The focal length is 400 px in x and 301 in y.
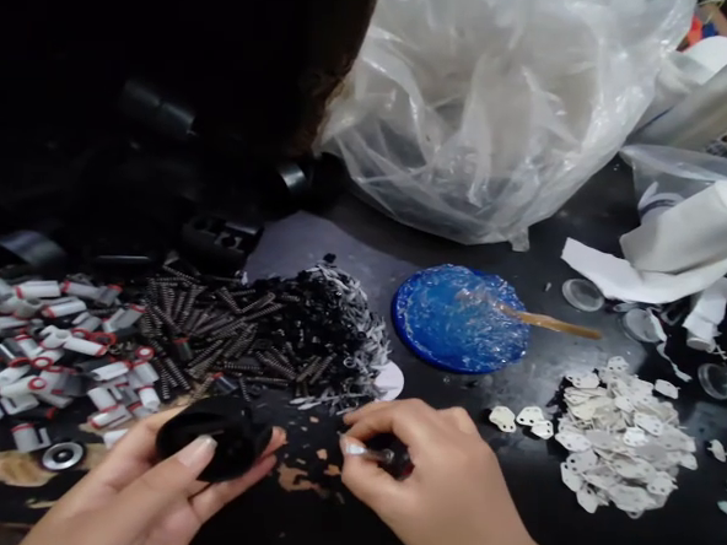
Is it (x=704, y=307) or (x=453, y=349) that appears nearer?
(x=453, y=349)

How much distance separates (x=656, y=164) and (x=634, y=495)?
473 mm

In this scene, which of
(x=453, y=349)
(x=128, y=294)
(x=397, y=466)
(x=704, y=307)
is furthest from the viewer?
(x=704, y=307)

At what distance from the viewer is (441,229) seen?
363mm

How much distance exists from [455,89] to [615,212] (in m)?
0.299

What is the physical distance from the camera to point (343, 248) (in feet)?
1.148

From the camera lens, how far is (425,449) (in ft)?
0.612

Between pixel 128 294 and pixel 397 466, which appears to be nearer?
pixel 397 466

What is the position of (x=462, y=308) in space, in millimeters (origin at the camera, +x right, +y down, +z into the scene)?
(79, 39, 310)

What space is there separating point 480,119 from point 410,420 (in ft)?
1.009

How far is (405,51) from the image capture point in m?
0.329

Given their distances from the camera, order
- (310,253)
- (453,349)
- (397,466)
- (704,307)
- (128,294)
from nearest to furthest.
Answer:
1. (397,466)
2. (128,294)
3. (453,349)
4. (310,253)
5. (704,307)

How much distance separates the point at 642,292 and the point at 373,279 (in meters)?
0.311

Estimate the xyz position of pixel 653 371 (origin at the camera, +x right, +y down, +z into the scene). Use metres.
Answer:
(0.291, 0.134, 0.371)

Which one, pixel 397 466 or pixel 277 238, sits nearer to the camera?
pixel 397 466

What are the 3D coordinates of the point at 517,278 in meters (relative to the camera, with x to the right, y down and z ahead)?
(0.157, 0.009, 0.399)

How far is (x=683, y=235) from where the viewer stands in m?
0.411

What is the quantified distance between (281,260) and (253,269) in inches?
0.95

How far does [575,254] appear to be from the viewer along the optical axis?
0.443 m

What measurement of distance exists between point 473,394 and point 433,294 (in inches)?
4.45

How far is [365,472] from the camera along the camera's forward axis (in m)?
0.194

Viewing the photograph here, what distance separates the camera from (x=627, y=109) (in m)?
0.323

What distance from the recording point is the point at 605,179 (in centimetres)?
60.2
